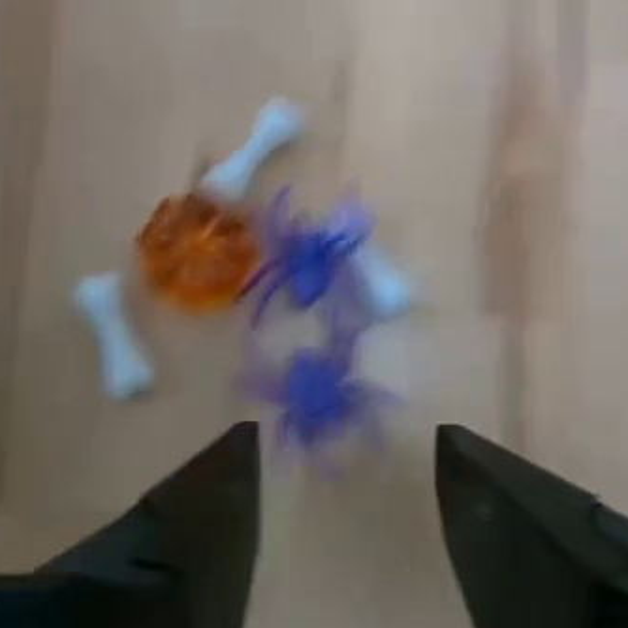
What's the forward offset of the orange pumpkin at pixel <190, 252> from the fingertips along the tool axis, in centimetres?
2.7 centimetres
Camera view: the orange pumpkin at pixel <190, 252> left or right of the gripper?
left
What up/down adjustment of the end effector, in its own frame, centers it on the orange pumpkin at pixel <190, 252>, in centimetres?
3.0 centimetres up
